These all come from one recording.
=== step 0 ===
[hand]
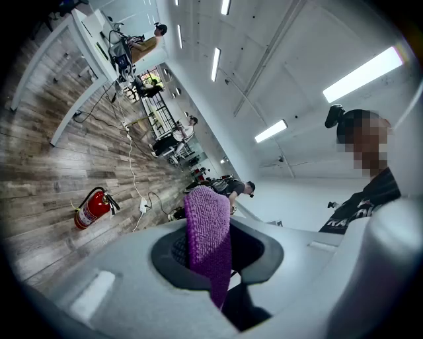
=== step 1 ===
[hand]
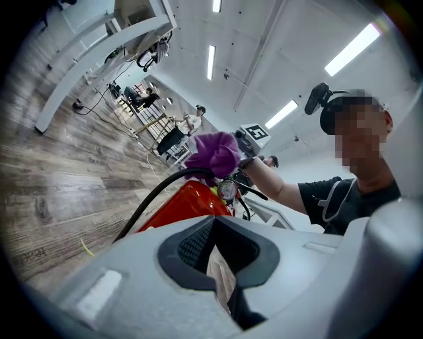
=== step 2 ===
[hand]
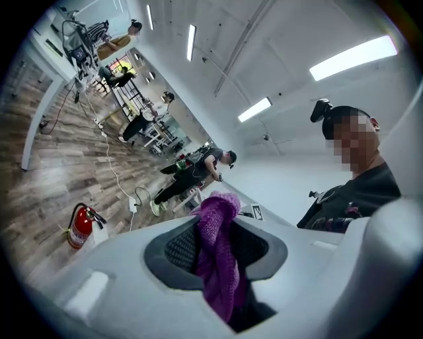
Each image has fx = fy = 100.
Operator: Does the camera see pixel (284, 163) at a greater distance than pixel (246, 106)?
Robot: Nope
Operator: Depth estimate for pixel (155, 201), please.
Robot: About 153 centimeters
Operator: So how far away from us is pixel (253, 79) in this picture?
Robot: About 190 centimeters
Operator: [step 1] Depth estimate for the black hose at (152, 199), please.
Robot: About 18 centimeters
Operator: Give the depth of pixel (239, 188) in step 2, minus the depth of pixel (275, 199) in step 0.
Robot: 44 centimeters
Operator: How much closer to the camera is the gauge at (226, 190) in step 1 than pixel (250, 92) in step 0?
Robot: 232 centimeters
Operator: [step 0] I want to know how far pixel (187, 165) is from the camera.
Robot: About 554 centimeters
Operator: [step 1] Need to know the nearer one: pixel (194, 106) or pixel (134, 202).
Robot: Pixel (134, 202)
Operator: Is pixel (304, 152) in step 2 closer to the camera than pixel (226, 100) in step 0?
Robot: Yep
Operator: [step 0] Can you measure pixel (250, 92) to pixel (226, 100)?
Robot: About 155 centimeters
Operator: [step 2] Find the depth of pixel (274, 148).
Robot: About 261 centimeters
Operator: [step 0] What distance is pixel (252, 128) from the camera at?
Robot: About 329 centimeters
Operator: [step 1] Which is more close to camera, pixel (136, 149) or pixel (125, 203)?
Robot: Pixel (125, 203)
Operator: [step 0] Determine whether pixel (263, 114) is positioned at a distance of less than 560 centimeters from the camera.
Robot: Yep
